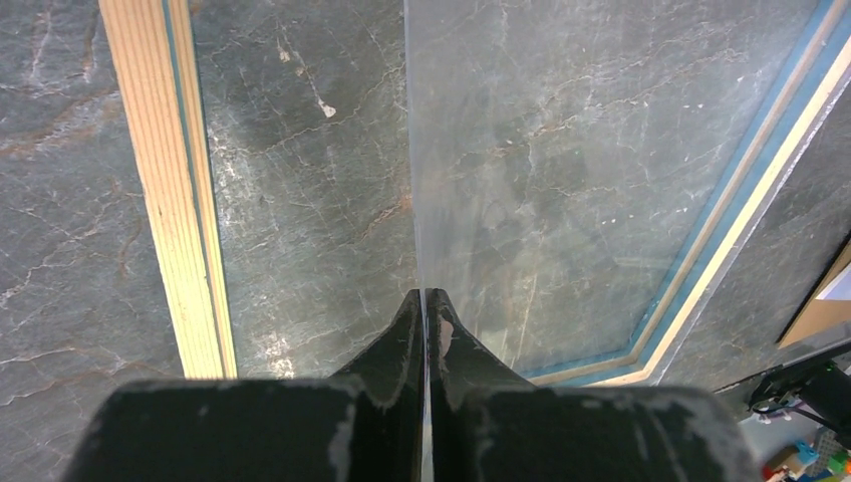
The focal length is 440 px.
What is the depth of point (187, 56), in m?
0.141
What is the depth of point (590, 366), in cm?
35.4
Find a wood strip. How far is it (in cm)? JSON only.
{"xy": [164, 112], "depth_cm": 14.7}
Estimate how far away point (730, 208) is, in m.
0.302
